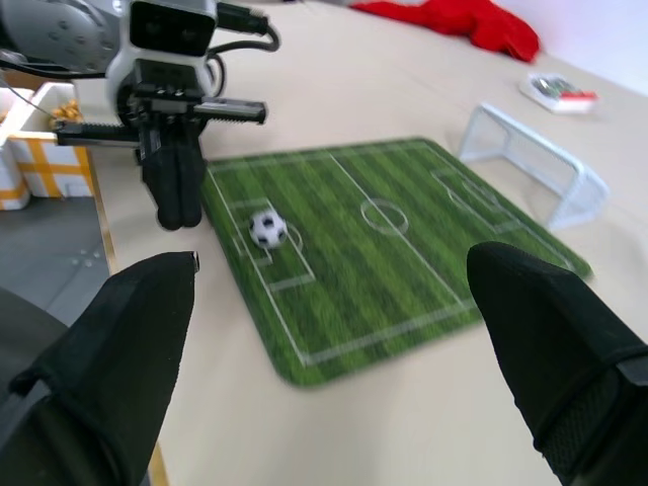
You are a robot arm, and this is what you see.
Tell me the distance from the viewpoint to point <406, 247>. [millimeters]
Roughly 268 mm.
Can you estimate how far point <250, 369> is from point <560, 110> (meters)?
About 0.531 m apart.
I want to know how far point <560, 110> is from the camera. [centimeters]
It's 51.5 cm away.
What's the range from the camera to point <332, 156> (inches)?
The camera is 13.6 in from point <332, 156>.
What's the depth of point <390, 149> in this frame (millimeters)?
Approximately 369 mm.
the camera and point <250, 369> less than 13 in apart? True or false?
true
